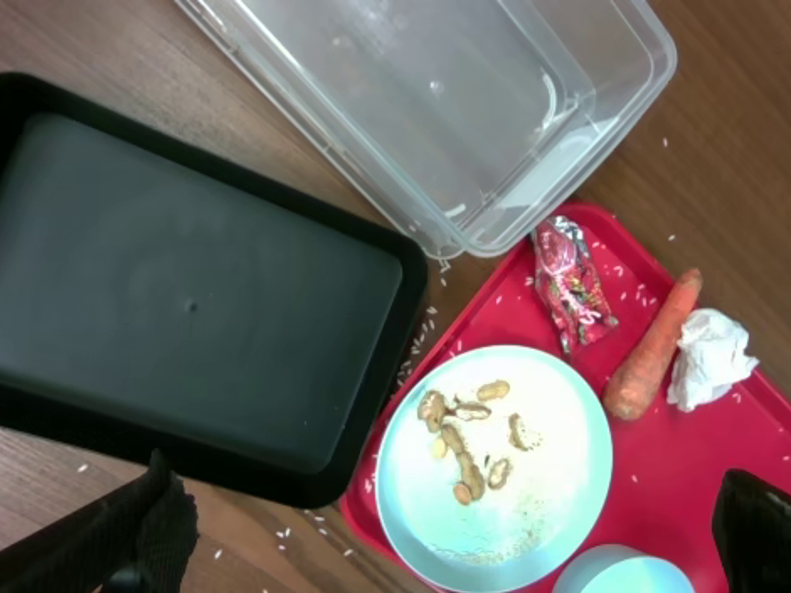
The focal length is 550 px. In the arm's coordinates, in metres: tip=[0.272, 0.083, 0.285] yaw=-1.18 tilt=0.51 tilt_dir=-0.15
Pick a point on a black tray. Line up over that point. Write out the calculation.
Black tray: pixel (170, 310)
Where the gripper would land: (335, 340)
Gap right in the picture ≈ -0.104 m
Gap up in the picture ≈ 0.021 m
Picture right, in the arm's axes = (cos(yaw), sin(yaw)) = (cos(-1.18), sin(-1.18)) = (0.381, -0.925)
Picture up, in the arm's axes = (-sin(yaw), cos(yaw)) = (0.925, 0.381)
Move = gap right * picture right + gap up * picture up = -0.104 * (0.381, -0.925) + 0.021 * (0.925, 0.381) = (-0.020, 0.104) m
Target = tip + move = (0.272, 0.083) + (-0.020, 0.104) = (0.252, 0.187) m
Length of the move = sqrt((-0.020)^2 + 0.104^2) = 0.106 m
Lined up to begin with (within 0.02 m)? 0.106 >= 0.02, so no
